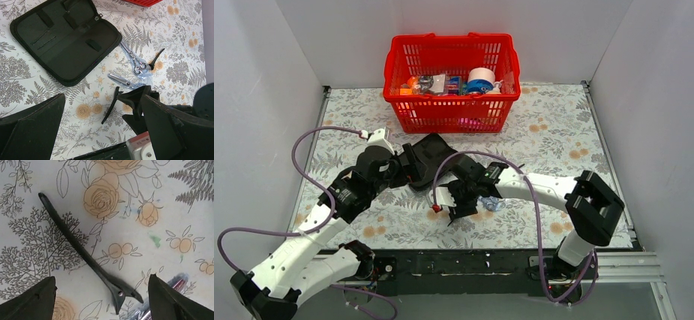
Judging by eye, the point at 147,291 is 21.3 cm from the camera.
distance from the slim black clip at 82,253 to the point at 198,239 is roughly 9.9 cm
The depth of the point at 168,248 is 20.6 cm.
Seen from the camera, the point at 198,239 lies at a depth of 20.9 cm.
The point at 121,309 sits 21.3 cm from the camera.
